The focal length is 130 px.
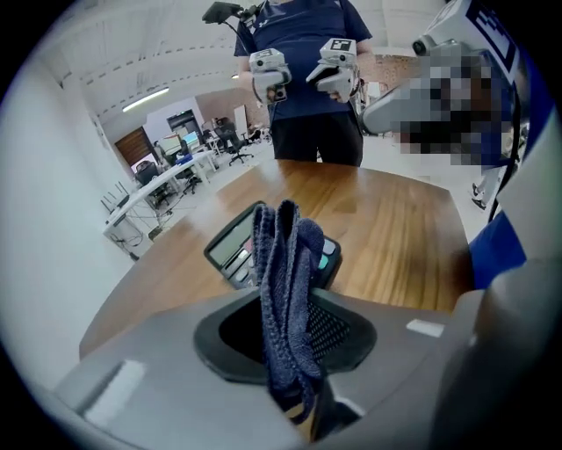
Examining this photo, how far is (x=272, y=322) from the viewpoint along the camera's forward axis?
0.071 metres

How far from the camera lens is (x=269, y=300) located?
78 millimetres

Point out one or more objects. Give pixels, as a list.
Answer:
- dark blue cloth [286, 299]

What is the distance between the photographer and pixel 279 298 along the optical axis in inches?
3.18

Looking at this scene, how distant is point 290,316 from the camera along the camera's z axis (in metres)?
0.075

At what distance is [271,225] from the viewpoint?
0.101 metres

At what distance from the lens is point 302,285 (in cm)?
8.5

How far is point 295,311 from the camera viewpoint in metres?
0.077

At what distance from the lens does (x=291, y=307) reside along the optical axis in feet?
0.256

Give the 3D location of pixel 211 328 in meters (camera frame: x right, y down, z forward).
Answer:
(-0.033, 0.050, 0.048)
